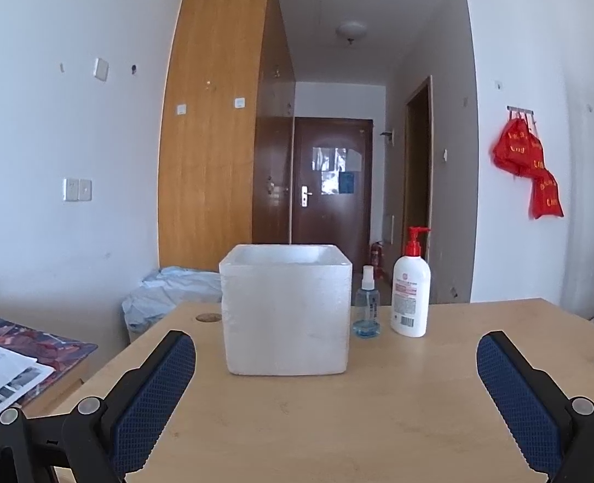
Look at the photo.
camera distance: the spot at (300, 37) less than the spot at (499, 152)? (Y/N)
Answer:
N.
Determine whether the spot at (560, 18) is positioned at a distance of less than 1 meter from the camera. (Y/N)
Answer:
N.
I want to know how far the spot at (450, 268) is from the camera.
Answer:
Approximately 2.08 meters.
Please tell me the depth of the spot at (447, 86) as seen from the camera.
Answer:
Approximately 2.04 meters.
